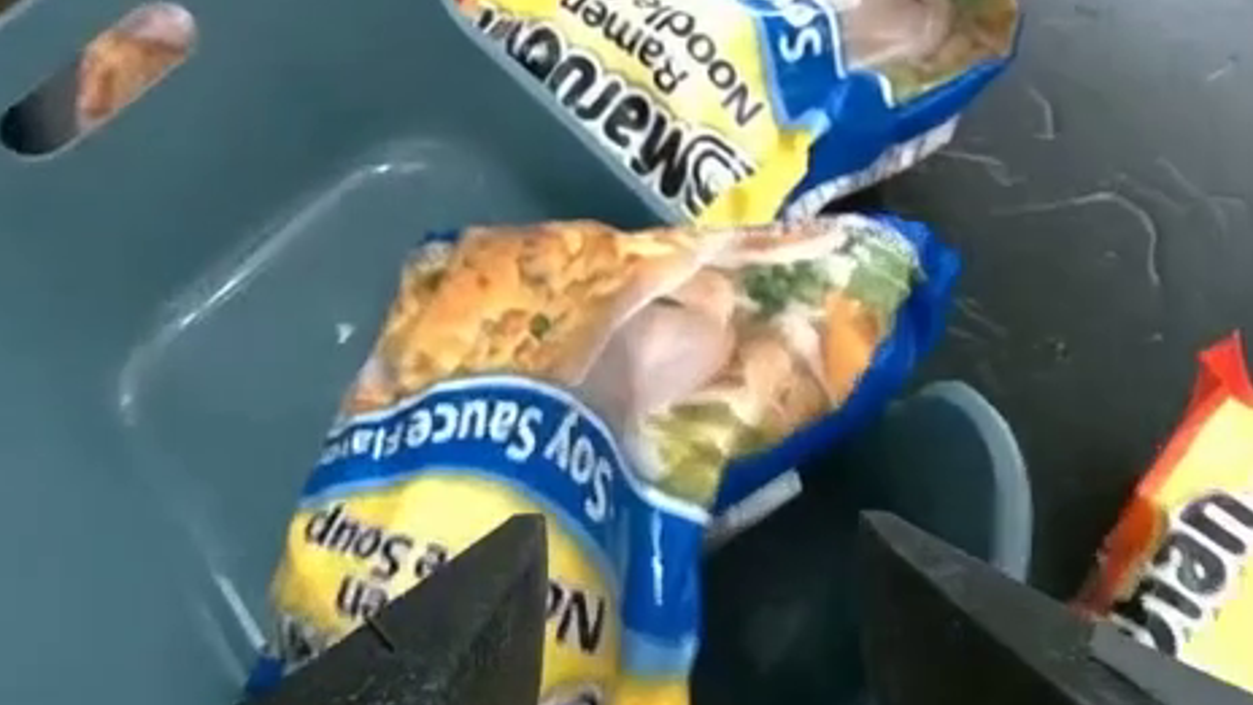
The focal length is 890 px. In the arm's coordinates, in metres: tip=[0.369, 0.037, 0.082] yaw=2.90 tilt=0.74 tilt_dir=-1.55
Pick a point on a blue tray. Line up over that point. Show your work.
Blue tray: pixel (133, 336)
Where the gripper would land: (721, 562)
Error right in the image ≈ -0.158 m
Error up in the image ≈ 0.074 m
Image right, in the arm's axes = (cos(yaw), sin(yaw)) = (cos(2.90), sin(2.90)) = (-0.971, 0.239)
Image up, in the arm's axes = (-sin(yaw), cos(yaw)) = (-0.239, -0.971)
Move = error right * image right + error up * image up = -0.158 * (-0.971, 0.239) + 0.074 * (-0.239, -0.971) = (0.136, -0.110) m
Target = tip + move = (0.369, 0.037) + (0.136, -0.110) = (0.505, -0.073) m
Length of the move = sqrt(0.136^2 + (-0.110)^2) = 0.175 m
Lined up before the move (within 0.02 m)? 0.175 >= 0.02, so no
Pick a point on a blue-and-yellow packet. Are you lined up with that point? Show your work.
Blue-and-yellow packet: pixel (587, 444)
Where the gripper would land: (721, 562)
Error right in the image ≈ -0.022 m
Error up in the image ≈ 0.021 m
Image right, in the arm's axes = (cos(yaw), sin(yaw)) = (cos(2.90), sin(2.90)) = (-0.971, 0.239)
Image up, in the arm's axes = (-sin(yaw), cos(yaw)) = (-0.239, -0.971)
Move = error right * image right + error up * image up = -0.022 * (-0.971, 0.239) + 0.021 * (-0.239, -0.971) = (0.016, -0.026) m
Target = tip + move = (0.369, 0.037) + (0.016, -0.026) = (0.385, 0.011) m
Length of the move = sqrt(0.016^2 + (-0.026)^2) = 0.031 m
Lined up (within 0.02 m)? 0.031 >= 0.02, so no
